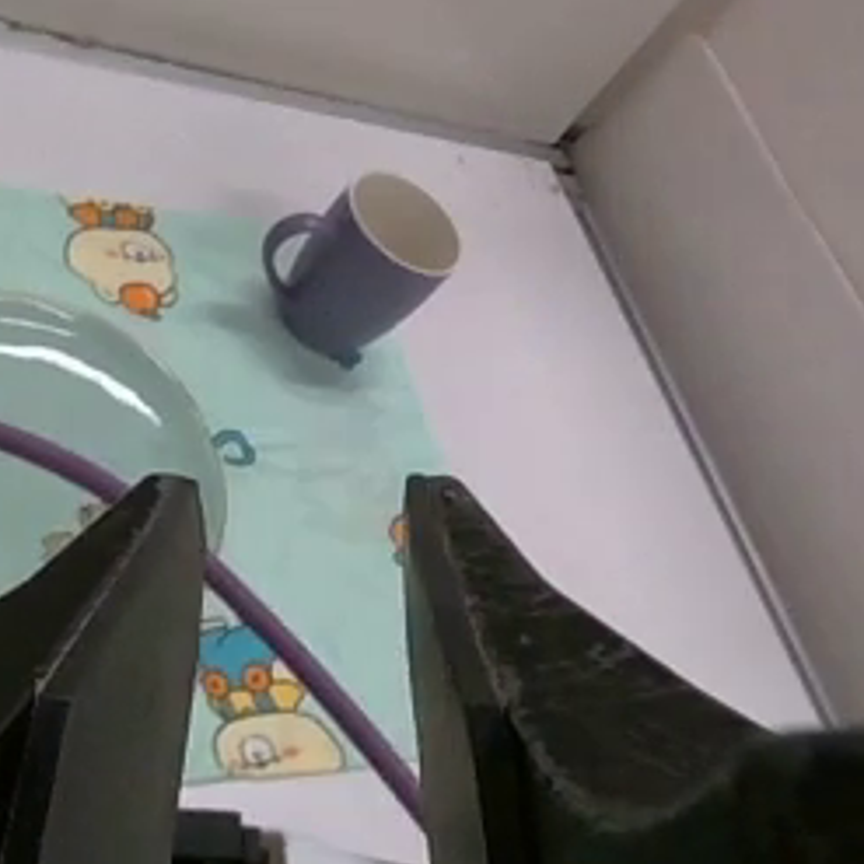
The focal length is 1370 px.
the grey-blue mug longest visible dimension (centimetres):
11.8
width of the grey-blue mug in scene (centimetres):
8.0
